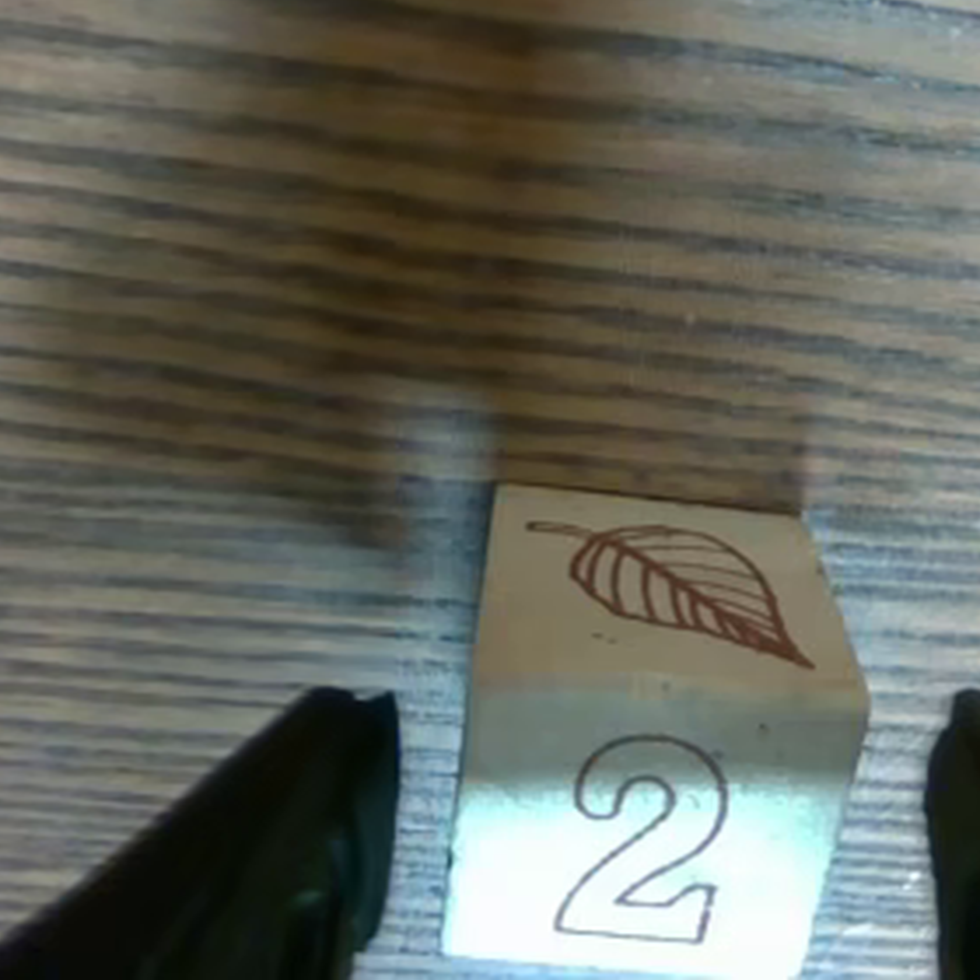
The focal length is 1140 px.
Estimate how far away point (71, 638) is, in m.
0.12
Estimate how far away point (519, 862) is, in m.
0.09
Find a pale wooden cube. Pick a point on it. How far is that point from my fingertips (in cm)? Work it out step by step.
Where the fingertips would meet: at (613, 755), depth ~ 9.5 cm
Pale wooden cube: at (670, 694), depth ~ 8.4 cm
Forward = object depth - fingertip depth = 8.4 - 9.5 = -1.1 cm
Right of the fingertips ~ 0.4 cm
Down from the fingertips ~ -0.9 cm
Straight-line distance = sqrt(forward**2 + right**2 + down**2) = sqrt((-1.1)**2 + 0.4**2 + (-0.9)**2) = 1.5 cm
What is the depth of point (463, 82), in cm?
9.7
